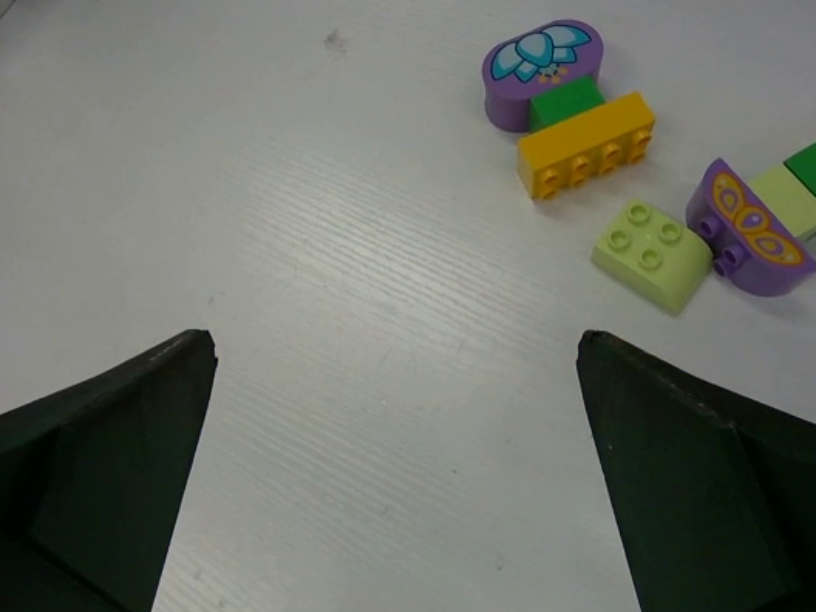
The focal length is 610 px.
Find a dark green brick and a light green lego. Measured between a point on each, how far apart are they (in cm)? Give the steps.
Dark green brick: pixel (574, 98), depth ≈ 29.8 cm
Light green lego: pixel (646, 249), depth ≈ 27.3 cm
Gap in the image plane ≈ 7.9 cm
Depth gap = 29.8 − 27.3 = 2.5 cm
Distance = √(gap in the image plane² + depth gap²) = √(7.9² + 2.5²) = 8.3 cm
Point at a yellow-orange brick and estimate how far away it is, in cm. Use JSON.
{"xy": [608, 136], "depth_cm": 28.7}
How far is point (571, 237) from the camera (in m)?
0.305
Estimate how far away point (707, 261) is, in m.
0.277
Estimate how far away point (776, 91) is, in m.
0.312
